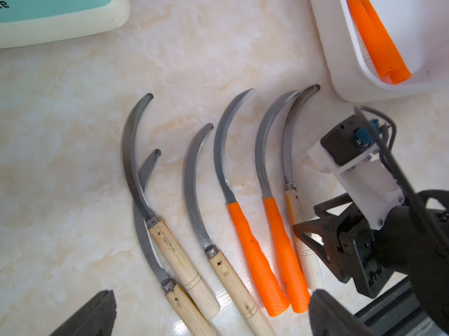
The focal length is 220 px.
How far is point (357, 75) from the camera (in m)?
0.285
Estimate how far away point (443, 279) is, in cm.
10.4
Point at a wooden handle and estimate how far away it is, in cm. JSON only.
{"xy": [191, 280], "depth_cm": 25.7}
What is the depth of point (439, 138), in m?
0.368
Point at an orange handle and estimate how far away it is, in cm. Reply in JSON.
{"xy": [276, 303], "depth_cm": 27.3}
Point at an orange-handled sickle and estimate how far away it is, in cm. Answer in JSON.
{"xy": [294, 279], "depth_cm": 28.5}
